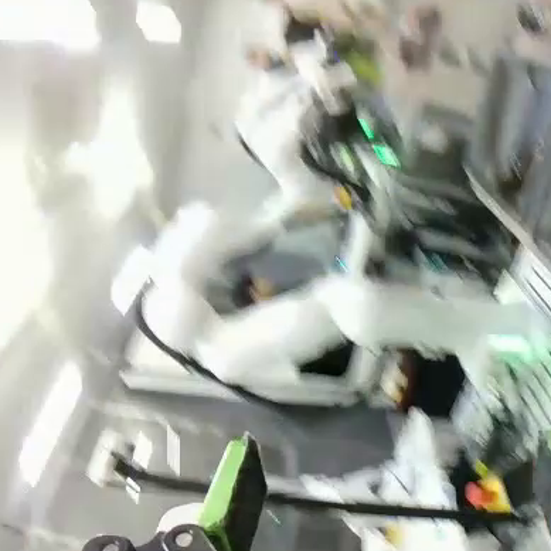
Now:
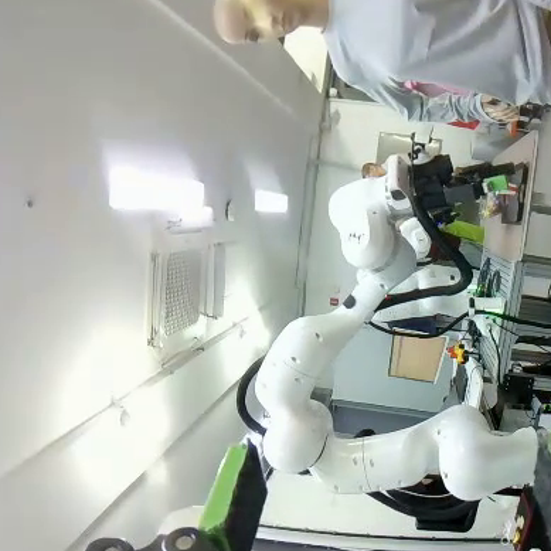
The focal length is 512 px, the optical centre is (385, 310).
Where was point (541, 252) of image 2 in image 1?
[443, 103]
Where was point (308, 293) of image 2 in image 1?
[194, 129]
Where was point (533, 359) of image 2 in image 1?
[422, 215]
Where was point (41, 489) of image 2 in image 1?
out of view
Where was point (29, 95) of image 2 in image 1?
out of view
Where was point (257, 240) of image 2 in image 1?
[146, 73]
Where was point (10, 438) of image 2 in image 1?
out of view
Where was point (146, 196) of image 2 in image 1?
[35, 28]
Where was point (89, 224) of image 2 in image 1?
out of view
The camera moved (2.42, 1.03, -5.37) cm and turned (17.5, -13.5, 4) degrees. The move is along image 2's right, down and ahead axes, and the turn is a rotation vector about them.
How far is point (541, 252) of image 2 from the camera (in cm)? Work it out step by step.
In image 1: (443, 103)
Lens distortion: too large to triangulate
Depth by eye ≈ 255.8 cm
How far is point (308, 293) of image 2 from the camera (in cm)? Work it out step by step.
In image 1: (194, 129)
Lens distortion: too large to triangulate
Depth by eye ≈ 561.5 cm
